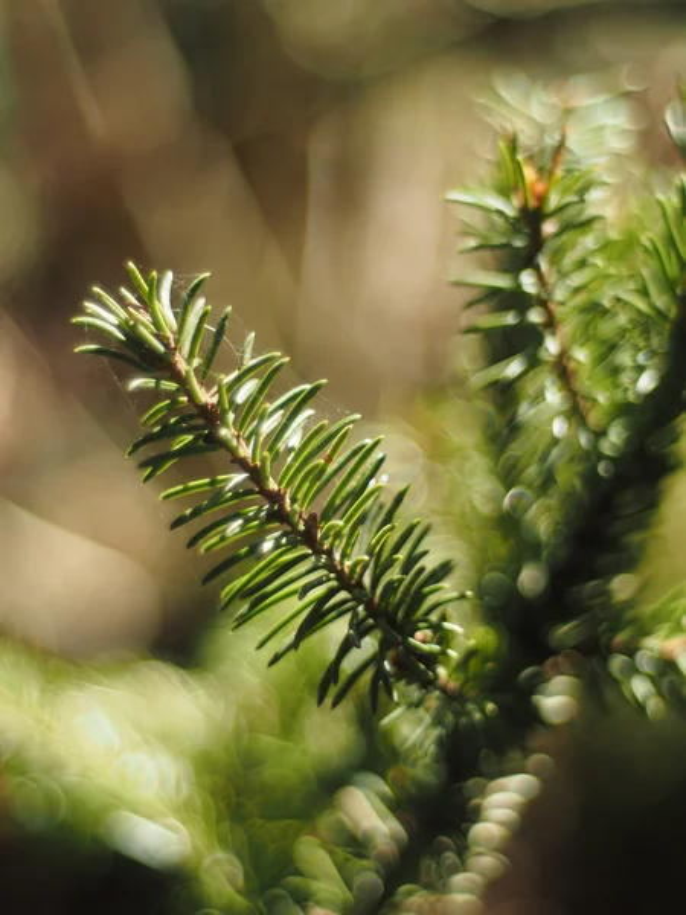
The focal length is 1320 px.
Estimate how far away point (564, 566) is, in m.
0.236
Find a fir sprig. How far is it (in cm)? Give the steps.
Position in the image: (279, 493)
Edge pixels: (96, 288), (444, 688)
Size in the image = √((444 - 96)² + (688 - 288)²) = 530 px
Actual size ≈ 8.0 cm
Depth = focal length · actual size / size in the image = 1320 · 8.0 / 530 = 19.9 cm
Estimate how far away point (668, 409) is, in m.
0.222
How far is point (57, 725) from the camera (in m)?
0.265
